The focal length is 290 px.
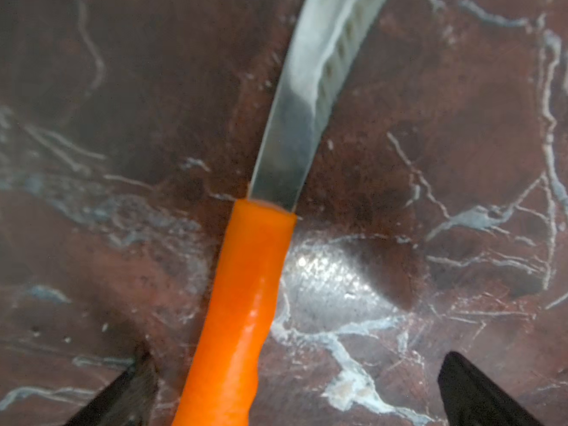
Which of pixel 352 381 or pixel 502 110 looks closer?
pixel 502 110

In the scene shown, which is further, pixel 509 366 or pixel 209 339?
pixel 509 366

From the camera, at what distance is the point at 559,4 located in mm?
62

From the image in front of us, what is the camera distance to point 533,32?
0.06 m

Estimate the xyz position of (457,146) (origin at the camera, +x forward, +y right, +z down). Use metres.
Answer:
(0.076, 0.047, -0.017)

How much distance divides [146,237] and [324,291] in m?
0.06

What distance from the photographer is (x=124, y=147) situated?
0.222 ft

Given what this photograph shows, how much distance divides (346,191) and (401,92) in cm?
2.7

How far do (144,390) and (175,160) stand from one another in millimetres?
67

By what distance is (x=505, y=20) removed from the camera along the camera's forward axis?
6.3 centimetres

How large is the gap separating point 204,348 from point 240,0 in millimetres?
82

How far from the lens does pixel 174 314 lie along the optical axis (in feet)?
0.30

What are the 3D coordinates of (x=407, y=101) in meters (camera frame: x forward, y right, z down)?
(0.069, 0.031, -0.026)

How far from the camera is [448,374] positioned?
0.292 ft

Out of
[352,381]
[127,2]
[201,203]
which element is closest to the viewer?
[127,2]

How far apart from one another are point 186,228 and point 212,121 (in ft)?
0.09

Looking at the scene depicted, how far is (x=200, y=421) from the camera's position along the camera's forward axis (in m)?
0.09

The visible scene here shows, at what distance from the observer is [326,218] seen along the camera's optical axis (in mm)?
82

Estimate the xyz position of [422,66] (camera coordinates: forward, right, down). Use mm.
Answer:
(66, 33, -32)

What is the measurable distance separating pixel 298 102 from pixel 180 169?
0.105 feet

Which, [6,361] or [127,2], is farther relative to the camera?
[6,361]

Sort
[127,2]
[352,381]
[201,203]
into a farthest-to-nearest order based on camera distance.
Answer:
1. [352,381]
2. [201,203]
3. [127,2]

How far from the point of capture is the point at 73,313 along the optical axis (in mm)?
87
